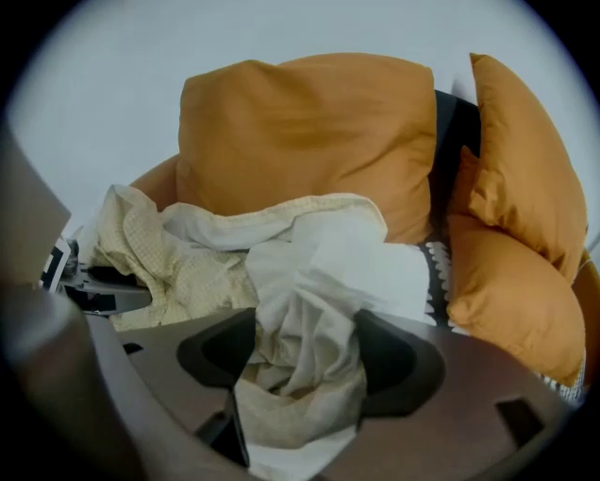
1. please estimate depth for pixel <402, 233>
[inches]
About 7.1 inches.
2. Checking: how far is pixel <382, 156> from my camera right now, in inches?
About 6.1 inches.
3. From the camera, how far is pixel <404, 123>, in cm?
About 13.5 centimeters.
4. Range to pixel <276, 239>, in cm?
About 16.6 centimeters.
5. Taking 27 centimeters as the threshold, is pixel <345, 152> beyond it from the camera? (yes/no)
No.
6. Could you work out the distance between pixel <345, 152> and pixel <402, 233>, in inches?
About 5.4 inches.
